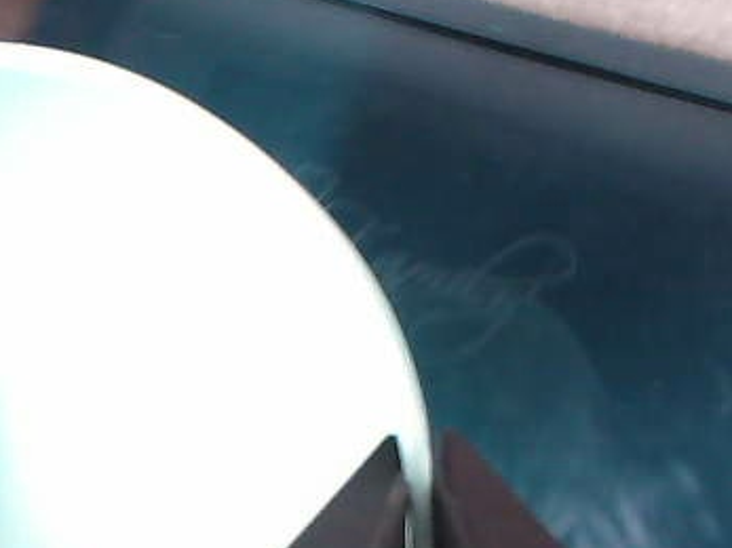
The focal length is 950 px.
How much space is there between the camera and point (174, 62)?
0.29 metres

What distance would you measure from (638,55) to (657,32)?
0.43 inches

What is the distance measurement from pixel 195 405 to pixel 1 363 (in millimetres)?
33

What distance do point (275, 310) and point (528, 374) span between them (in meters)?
0.12

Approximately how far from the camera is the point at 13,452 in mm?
162

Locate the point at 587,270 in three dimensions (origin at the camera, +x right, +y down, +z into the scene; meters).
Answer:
(0.059, -0.001, 0.252)

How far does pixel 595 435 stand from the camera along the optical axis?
0.25 meters

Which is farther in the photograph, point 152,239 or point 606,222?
point 606,222

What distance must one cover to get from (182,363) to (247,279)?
0.065ft

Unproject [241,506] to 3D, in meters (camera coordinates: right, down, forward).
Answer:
(-0.020, 0.037, 0.154)

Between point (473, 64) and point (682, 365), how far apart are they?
0.10m

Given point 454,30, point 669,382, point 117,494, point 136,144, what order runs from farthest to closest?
1. point 454,30
2. point 669,382
3. point 117,494
4. point 136,144

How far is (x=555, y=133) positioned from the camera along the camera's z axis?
0.26 m

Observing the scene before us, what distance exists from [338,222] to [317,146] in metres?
0.02

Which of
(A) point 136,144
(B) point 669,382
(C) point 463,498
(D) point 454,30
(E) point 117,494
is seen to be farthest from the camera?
(D) point 454,30

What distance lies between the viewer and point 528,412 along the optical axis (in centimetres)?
25.2

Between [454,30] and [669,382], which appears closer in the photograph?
[669,382]

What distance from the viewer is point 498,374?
0.26m

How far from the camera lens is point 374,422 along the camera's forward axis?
14.2 cm

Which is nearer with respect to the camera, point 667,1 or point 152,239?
point 152,239

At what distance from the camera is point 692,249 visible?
0.24 metres

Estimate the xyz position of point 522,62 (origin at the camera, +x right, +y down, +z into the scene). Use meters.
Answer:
(0.044, -0.060, 0.264)

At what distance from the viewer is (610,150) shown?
25.4 cm
